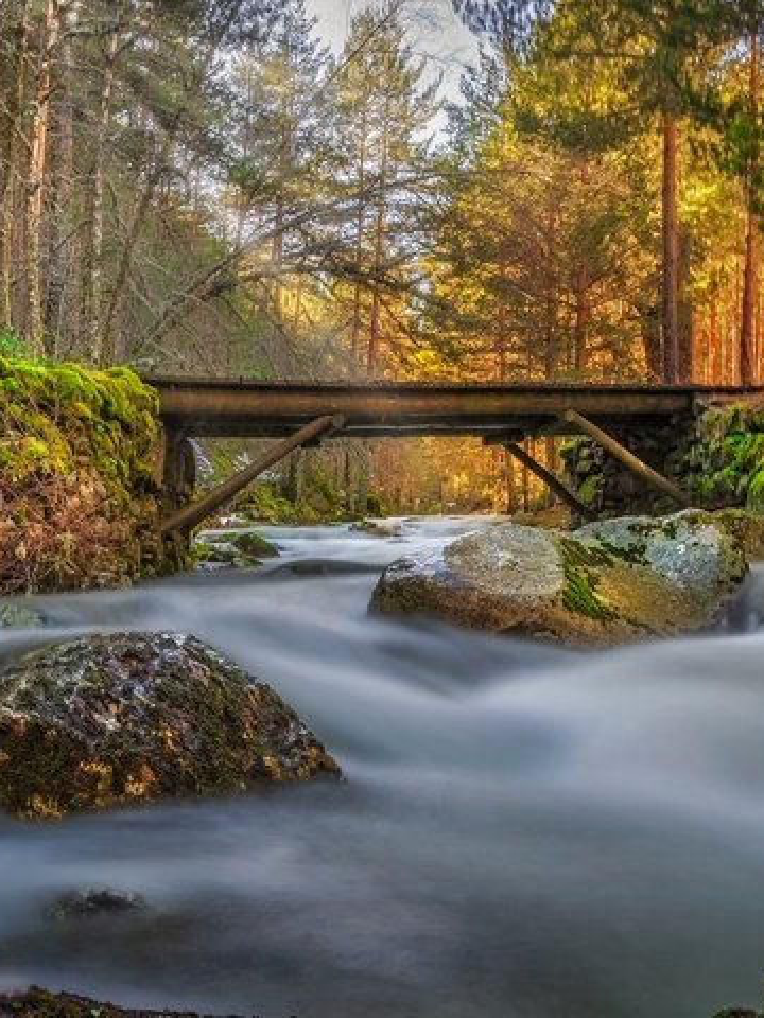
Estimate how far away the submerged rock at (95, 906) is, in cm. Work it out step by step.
Endpoints: (45, 911), (144, 901)
Physical size ≈ 28.2 cm
Apparent size = √((144 − 45)² + (911 − 901)²) = 100 px
Focal length ≈ 1080 px
Distance = focal length × physical size ÷ apparent size = 1080 × 28.2 ÷ 100 = 304.6 cm
